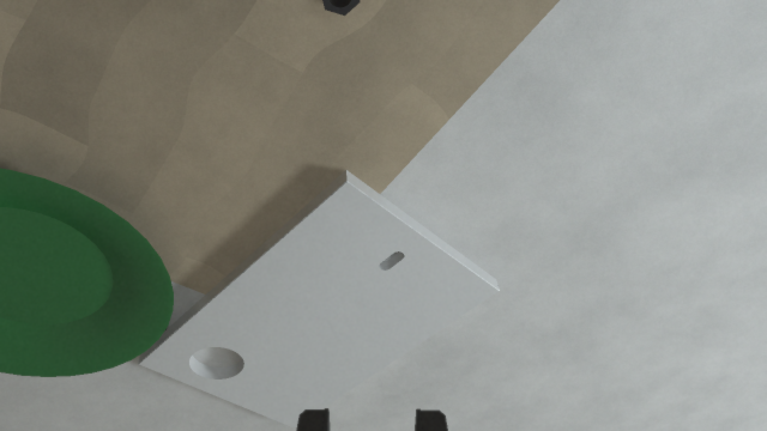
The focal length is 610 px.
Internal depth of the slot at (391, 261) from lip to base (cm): 0.8
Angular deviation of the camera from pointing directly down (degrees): 41
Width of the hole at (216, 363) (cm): 3.7
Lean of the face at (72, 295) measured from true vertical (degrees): 90
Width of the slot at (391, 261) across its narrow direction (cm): 0.8
